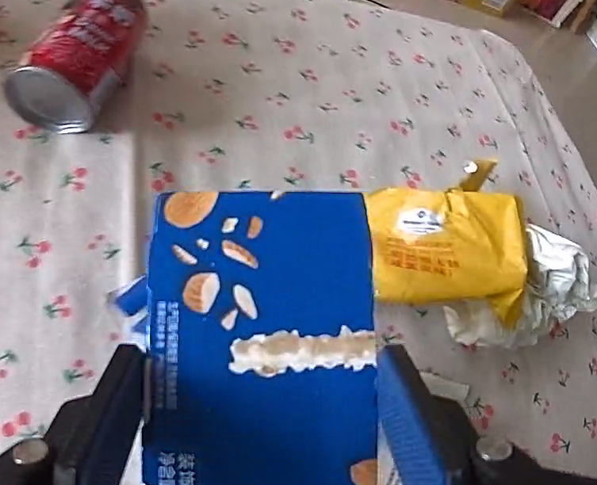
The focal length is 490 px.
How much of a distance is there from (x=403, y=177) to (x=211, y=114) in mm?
125

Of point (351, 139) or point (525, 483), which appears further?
point (351, 139)

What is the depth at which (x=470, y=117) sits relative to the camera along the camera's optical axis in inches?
14.19

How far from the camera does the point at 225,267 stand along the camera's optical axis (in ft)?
0.380

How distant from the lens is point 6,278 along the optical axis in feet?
0.630

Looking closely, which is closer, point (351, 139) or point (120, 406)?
point (120, 406)

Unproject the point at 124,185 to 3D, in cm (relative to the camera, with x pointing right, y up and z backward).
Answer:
(-8.6, 2.9, -23.2)

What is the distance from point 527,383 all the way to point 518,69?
1.072 ft

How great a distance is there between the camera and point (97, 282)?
20.6 centimetres

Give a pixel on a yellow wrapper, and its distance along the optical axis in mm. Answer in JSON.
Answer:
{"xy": [446, 251], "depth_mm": 232}

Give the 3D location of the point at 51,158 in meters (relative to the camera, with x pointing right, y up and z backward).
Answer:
(-0.126, 0.044, -0.226)

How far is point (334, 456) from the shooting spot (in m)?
0.105

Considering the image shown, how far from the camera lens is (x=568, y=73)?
121.8cm

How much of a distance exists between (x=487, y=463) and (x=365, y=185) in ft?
0.756

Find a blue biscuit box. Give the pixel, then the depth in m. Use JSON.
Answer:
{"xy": [260, 354], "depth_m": 0.110}

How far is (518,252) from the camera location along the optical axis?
0.756ft

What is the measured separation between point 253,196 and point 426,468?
0.077m

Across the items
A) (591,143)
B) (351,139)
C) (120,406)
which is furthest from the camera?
(591,143)

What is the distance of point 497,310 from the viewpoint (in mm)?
225
